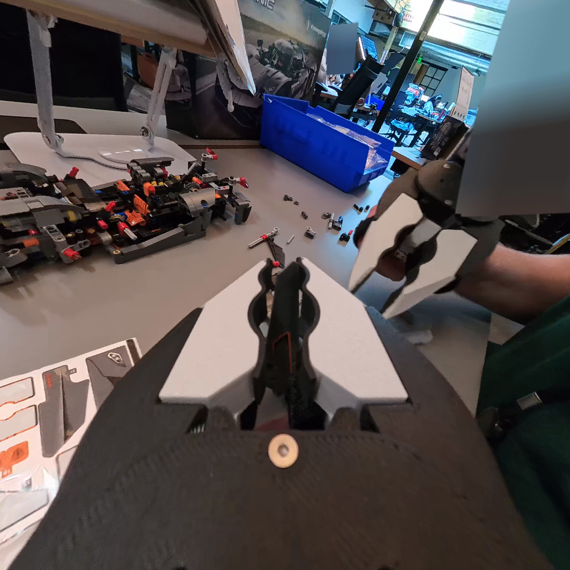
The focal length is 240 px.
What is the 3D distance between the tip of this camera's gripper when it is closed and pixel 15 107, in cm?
54.9

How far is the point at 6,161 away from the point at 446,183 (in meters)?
0.476

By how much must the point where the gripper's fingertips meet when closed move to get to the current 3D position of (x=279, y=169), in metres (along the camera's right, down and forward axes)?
(-0.012, -0.239, 0.377)

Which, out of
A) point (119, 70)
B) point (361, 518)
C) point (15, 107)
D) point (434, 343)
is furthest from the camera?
point (119, 70)

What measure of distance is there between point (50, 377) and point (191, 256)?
0.150 m

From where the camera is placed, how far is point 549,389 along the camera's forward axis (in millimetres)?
198

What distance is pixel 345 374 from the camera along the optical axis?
0.226ft

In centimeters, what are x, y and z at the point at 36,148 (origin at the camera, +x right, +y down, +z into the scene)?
(-32.3, -17.8, 31.1)

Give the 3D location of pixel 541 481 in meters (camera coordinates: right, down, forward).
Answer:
(0.181, 0.139, 0.169)

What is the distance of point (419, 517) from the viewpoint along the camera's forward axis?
0.041m

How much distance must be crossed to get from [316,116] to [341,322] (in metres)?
0.772

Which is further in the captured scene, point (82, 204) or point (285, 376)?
point (82, 204)

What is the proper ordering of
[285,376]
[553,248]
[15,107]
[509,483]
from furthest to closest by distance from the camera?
[553,248], [15,107], [509,483], [285,376]

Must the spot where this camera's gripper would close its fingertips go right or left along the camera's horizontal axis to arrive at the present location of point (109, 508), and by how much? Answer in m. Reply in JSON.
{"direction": "left", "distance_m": 0.031}

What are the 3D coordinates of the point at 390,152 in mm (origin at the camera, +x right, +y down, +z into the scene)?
(274, -346, 623)

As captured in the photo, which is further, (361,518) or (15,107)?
(15,107)

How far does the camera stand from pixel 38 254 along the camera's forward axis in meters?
0.203

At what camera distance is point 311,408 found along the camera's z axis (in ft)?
0.499

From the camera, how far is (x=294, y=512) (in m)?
0.041

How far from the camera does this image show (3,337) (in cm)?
16.0

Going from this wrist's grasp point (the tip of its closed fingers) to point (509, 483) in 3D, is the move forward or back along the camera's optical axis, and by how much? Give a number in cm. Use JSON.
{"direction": "forward", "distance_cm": 3.2}

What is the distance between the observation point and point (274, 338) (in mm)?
138

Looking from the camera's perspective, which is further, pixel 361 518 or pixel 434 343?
pixel 434 343

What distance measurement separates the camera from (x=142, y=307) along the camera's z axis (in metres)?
0.204

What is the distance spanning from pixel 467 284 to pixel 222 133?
0.561m

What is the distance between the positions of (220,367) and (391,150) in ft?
2.387

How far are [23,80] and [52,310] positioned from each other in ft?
3.482
